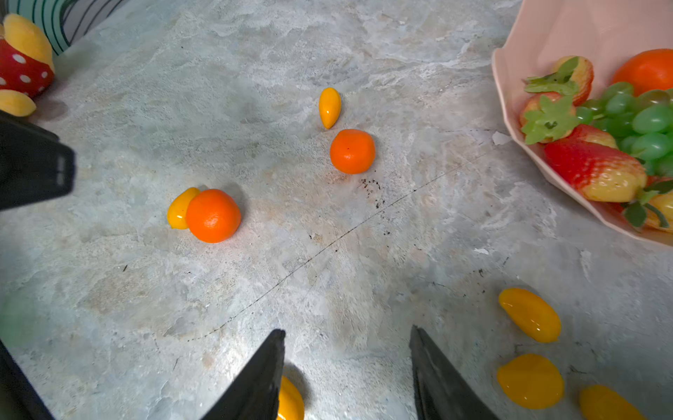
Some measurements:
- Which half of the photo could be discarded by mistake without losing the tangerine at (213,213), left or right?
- Right.
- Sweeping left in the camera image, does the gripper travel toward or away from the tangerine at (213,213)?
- Toward.
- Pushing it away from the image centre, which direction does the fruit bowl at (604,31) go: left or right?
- Right.
